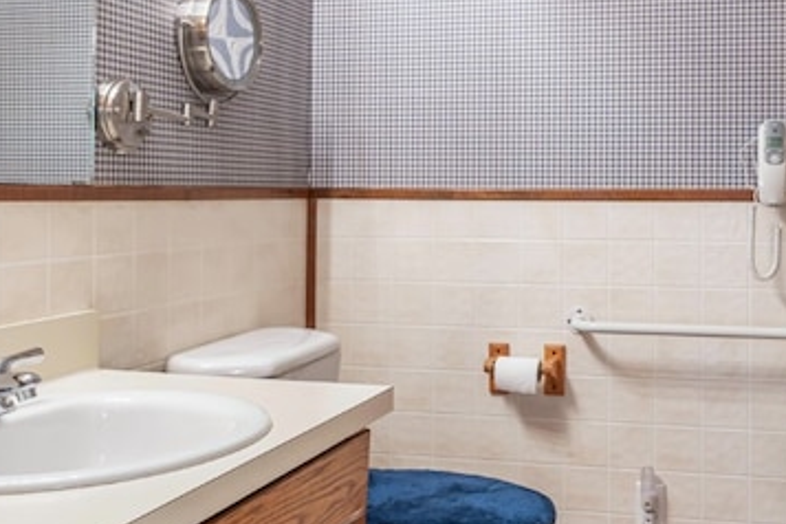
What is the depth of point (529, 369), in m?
2.59
